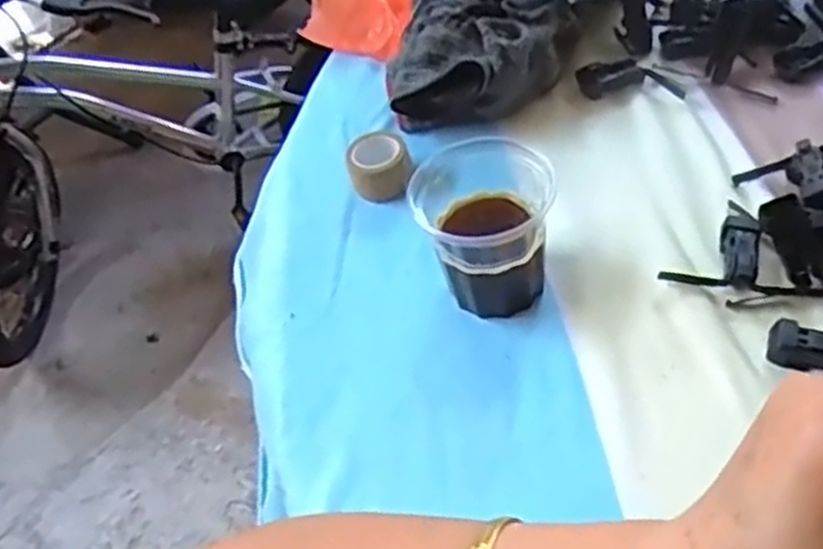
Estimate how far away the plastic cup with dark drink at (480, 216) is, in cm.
42.7
